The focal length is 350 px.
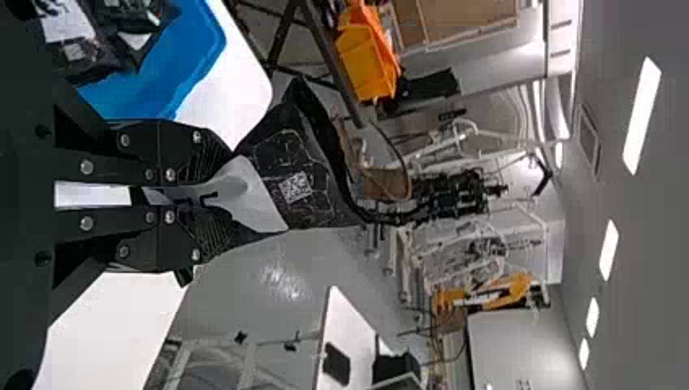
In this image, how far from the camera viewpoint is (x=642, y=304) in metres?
3.990

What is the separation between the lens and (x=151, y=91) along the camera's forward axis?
47.1 cm

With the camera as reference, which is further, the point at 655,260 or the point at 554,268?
the point at 554,268

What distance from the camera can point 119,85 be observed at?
45.4 centimetres

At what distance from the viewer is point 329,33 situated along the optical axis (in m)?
1.325

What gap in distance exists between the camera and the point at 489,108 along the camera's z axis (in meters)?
4.922

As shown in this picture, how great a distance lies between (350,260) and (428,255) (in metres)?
2.566

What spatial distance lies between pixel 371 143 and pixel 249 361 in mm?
3052

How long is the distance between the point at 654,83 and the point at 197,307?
3624 millimetres

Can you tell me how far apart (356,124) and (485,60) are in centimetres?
402.7

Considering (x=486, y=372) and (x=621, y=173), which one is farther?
(x=486, y=372)

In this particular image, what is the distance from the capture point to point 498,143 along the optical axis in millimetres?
4855

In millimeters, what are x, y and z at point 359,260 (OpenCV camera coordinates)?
(99, 628, 3297)

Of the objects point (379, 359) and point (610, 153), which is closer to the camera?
point (379, 359)

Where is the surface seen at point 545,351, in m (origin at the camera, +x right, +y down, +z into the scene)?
(4.004, 3.241, 7.149)

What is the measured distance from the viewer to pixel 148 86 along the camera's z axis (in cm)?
47.9

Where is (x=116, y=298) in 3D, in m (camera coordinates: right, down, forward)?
(-0.270, 0.121, 0.405)

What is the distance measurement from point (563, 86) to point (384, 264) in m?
3.310

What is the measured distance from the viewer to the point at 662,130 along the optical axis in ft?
9.579

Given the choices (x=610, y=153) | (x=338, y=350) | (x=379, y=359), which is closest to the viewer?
(x=338, y=350)

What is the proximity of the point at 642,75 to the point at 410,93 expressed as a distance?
2.679m

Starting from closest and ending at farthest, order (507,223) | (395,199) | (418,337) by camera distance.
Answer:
1. (395,199)
2. (418,337)
3. (507,223)

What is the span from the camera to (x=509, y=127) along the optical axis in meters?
5.047
